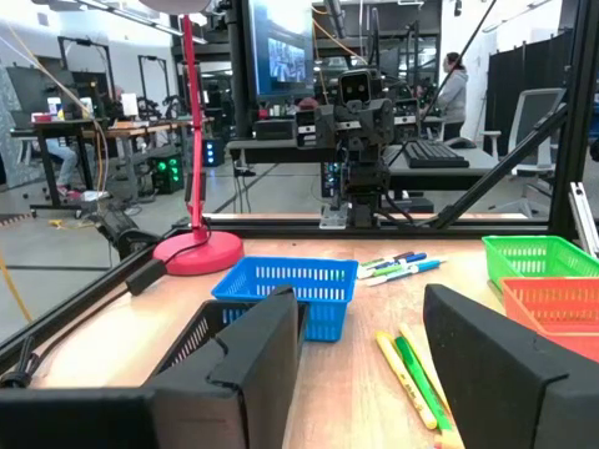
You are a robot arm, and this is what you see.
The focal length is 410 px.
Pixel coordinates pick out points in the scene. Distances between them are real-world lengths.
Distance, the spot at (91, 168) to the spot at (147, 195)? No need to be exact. 2 ft
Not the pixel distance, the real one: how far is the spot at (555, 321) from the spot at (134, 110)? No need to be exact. 17 ft
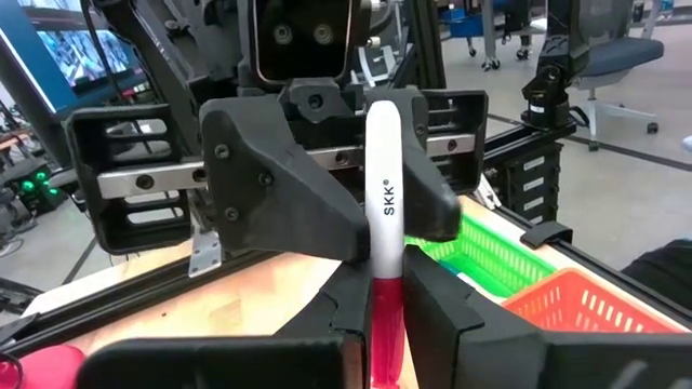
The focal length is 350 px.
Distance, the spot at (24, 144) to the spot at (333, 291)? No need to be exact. 18 ft
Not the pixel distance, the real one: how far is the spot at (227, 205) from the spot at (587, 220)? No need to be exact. 6 ft
